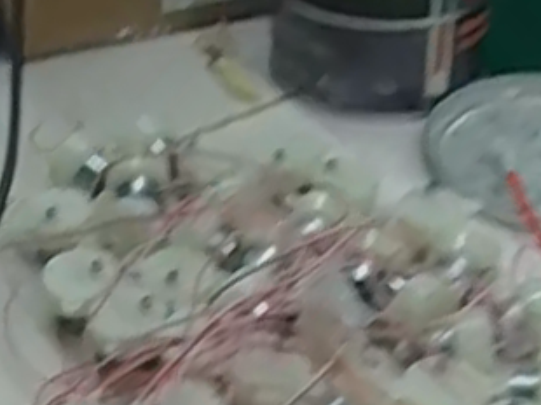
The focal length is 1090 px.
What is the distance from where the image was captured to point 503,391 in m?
0.418

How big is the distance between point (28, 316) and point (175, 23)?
27.3 centimetres

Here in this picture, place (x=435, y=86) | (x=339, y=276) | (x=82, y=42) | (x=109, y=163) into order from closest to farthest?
(x=339, y=276)
(x=109, y=163)
(x=435, y=86)
(x=82, y=42)

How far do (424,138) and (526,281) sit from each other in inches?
5.96

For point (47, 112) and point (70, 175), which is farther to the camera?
point (47, 112)

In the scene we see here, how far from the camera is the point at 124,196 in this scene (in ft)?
1.695

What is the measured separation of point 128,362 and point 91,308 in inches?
1.50

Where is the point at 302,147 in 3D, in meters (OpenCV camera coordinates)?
(0.016, -0.027, 0.534)

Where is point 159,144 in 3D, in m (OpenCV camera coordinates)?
(-0.056, -0.029, 0.543)

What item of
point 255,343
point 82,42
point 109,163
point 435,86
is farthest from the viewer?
point 82,42

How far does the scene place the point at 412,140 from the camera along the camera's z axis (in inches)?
23.38

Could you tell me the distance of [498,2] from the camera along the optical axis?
5.380ft

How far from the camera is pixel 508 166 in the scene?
55.6cm

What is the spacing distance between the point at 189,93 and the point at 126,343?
8.42 inches

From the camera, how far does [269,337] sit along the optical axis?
42.7cm

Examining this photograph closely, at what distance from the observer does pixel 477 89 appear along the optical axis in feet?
2.019

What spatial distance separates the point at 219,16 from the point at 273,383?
12.99 inches

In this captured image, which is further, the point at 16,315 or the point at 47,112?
the point at 47,112

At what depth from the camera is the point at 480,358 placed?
43.3 centimetres

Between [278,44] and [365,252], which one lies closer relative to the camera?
[365,252]

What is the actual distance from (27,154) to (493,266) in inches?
10.34

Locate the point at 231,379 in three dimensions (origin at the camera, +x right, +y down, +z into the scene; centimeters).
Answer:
(-1.5, 6.7, 41.3)

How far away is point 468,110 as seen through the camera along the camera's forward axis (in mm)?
608
